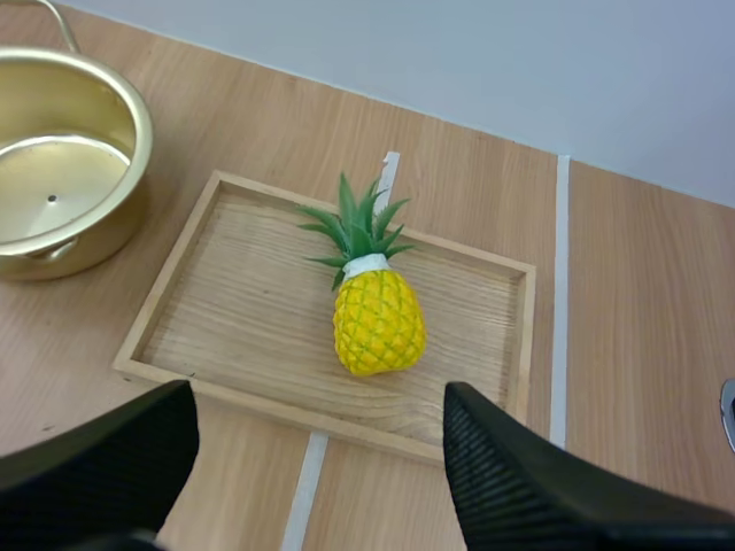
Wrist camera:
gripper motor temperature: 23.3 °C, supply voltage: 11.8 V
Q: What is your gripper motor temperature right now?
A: 23.3 °C
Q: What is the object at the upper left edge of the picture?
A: A gold-coloured metal pot
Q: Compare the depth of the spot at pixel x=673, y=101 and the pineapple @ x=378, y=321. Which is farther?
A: It's the spot at pixel x=673, y=101.
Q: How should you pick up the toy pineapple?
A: Close your fingers gently around its yellow body rather than pulling on the leaves.
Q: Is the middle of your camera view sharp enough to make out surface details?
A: Yes, reasonably sharp
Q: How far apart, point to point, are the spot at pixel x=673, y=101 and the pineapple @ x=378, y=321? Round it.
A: They're about 31 cm apart.
